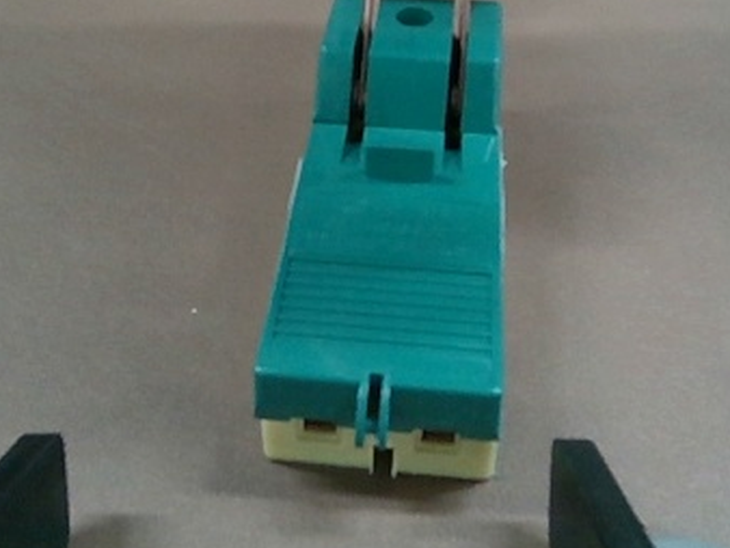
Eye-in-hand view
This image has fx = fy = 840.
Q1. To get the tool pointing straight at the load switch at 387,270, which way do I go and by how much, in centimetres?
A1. 1.5 cm to the right, 4.3 cm up

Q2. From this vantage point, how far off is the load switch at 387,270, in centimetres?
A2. 16.0 cm

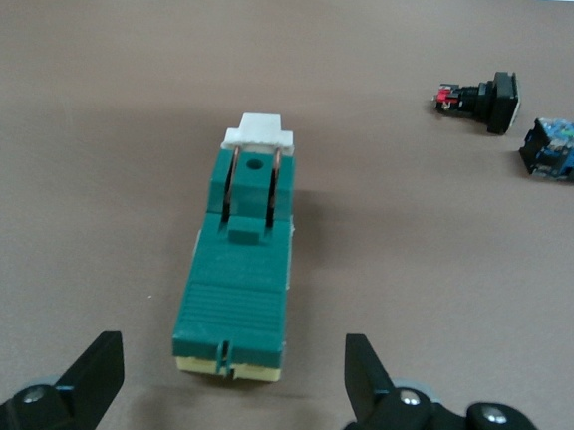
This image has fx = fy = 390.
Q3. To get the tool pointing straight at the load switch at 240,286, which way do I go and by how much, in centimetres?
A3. 0.3 cm to the right, 3.0 cm up

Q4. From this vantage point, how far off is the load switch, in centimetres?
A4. 16.5 cm

